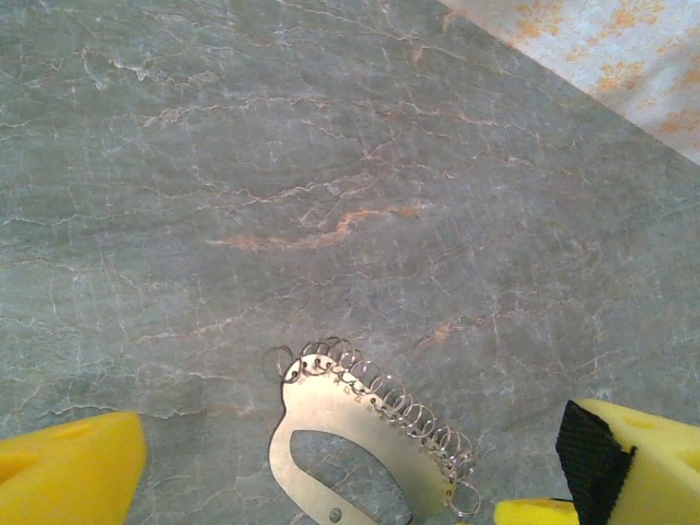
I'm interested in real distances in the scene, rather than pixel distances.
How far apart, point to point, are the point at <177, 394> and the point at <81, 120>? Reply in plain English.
distance from the point at <177, 394> to the point at <81, 120> is roughly 16.5cm
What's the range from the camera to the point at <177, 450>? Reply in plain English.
The range from the camera to the point at <177, 450> is 22.8cm.
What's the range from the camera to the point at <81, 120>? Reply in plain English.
Seen from the camera, the point at <81, 120> lies at a depth of 24.5cm.
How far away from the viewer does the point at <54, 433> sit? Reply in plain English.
The point at <54, 433> lies at roughly 8.0cm from the camera.
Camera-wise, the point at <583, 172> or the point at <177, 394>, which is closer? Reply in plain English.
In this photo, of the point at <583, 172> and the point at <177, 394>, the one closer to the camera is the point at <177, 394>.
